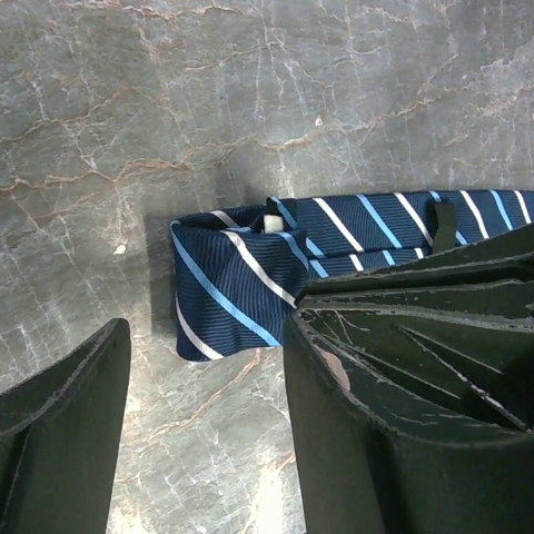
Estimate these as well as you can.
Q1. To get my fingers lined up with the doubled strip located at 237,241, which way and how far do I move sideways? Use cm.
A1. 1 cm to the right

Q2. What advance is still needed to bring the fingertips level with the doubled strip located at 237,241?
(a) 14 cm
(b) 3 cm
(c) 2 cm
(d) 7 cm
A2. (b)

